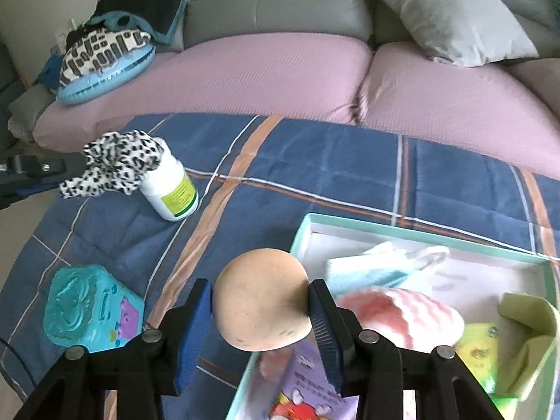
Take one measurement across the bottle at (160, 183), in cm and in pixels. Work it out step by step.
Physical size ≈ 5.6 cm
Opposite edges: (144, 196), (183, 167)
Size in the image = √((183 − 144)² + (196 − 167)²) = 49 px
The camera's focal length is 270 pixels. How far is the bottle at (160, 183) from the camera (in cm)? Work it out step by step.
Depth = focal length × physical size / size in the image = 270 × 5.6 / 49 = 30.9 cm
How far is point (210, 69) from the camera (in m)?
0.633
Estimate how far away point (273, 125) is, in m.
0.404
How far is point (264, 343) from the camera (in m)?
0.113
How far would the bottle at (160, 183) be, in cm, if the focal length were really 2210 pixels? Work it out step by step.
Depth = focal length × physical size / size in the image = 2210 × 5.6 / 49 = 252.6 cm
